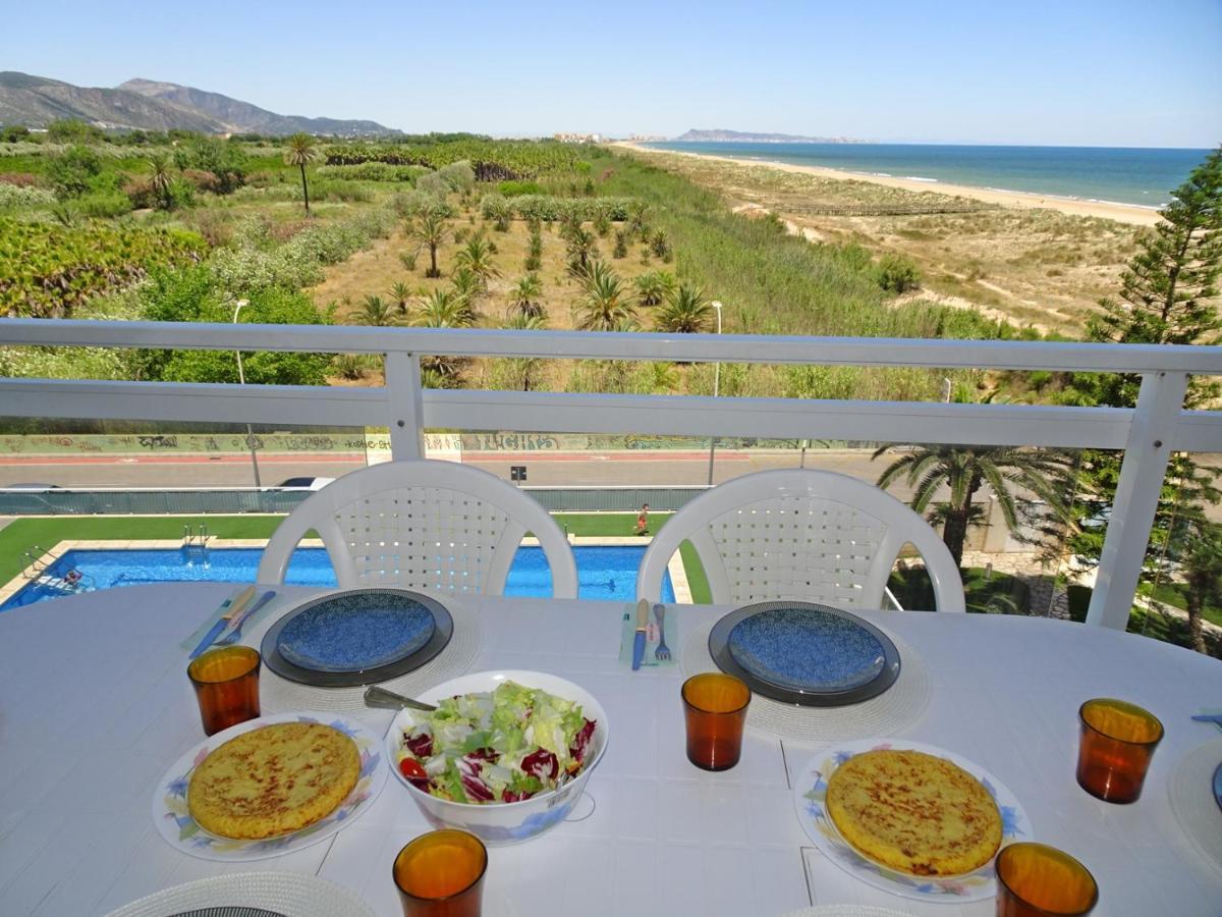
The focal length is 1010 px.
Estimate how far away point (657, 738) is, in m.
1.292
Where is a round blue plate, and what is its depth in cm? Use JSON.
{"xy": [356, 637], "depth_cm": 147.4}
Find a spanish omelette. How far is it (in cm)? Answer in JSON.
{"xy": [914, 812], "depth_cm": 111.2}
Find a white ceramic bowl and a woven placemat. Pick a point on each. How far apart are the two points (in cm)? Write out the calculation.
White ceramic bowl: at (503, 813), depth: about 106.5 cm
Woven placemat: at (829, 716), depth: about 132.3 cm
Difference in the image plane: about 40.0 cm
Depth difference = 132.3 - 106.5 = 25.8 cm
Total distance = sqrt(difference in the image plane^2 + depth difference^2) = sqrt(40.0^2 + 25.8^2) = 47.6 cm
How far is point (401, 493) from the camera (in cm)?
197.5
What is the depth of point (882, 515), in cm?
188.6
